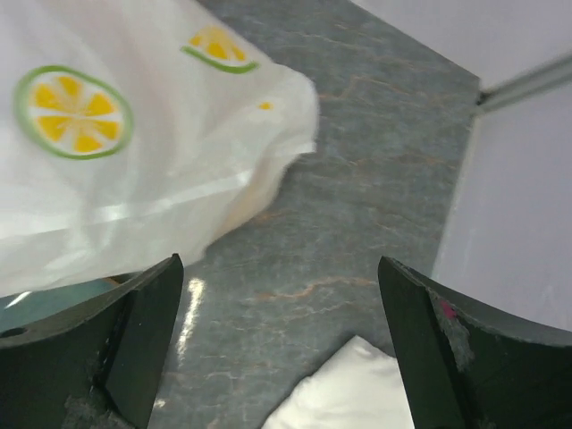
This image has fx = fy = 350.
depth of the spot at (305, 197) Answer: About 18.2 in.
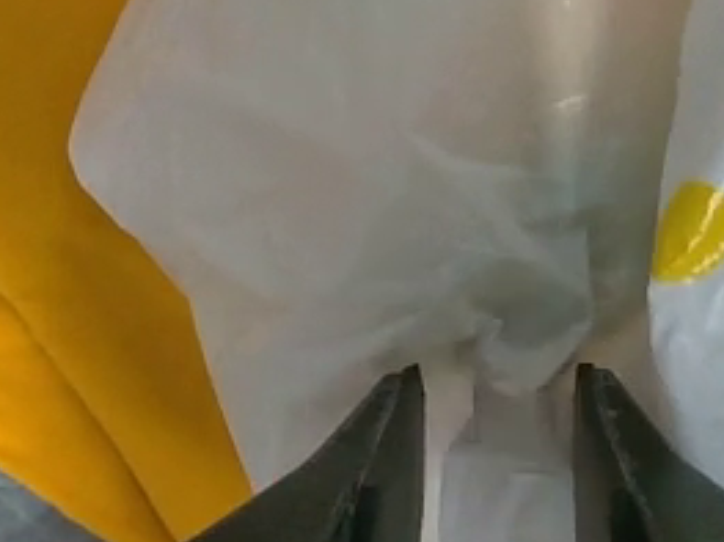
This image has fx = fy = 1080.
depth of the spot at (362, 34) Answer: About 5.5 in.
